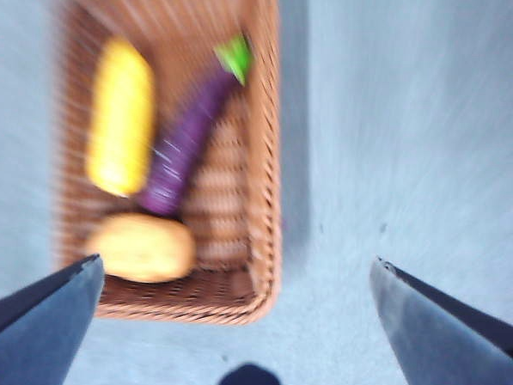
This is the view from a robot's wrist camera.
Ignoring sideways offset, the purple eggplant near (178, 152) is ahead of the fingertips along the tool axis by 19.6 cm.
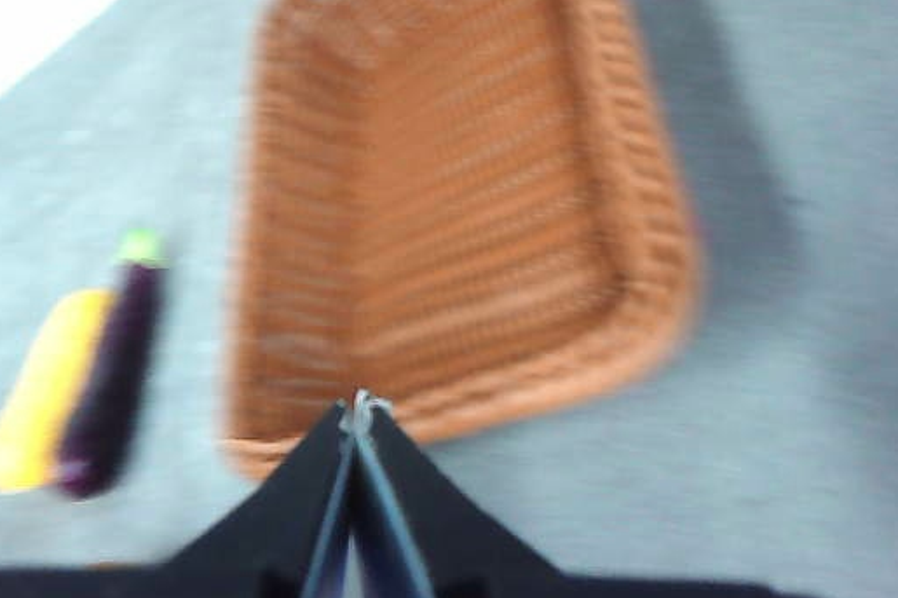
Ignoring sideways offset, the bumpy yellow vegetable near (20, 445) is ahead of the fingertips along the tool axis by 26.3 cm.
